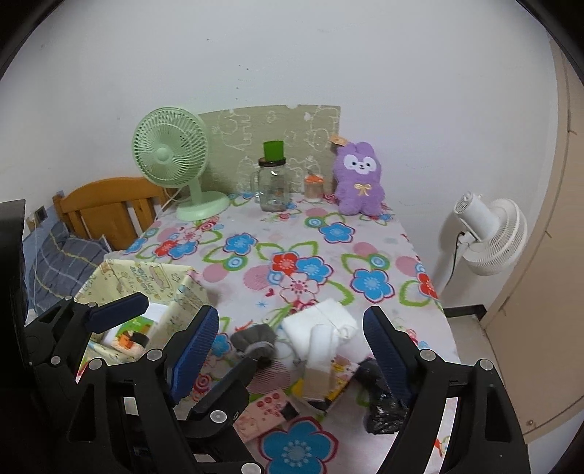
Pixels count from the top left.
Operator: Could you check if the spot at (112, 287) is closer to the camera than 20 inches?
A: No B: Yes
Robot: B
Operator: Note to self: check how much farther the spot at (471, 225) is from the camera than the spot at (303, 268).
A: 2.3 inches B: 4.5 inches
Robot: B
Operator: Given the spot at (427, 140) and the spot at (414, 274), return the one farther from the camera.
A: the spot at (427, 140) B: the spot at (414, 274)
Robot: A
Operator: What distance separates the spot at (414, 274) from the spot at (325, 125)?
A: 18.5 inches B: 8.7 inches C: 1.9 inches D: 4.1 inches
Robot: A
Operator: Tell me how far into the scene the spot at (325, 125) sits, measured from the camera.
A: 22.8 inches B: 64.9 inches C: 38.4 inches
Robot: A
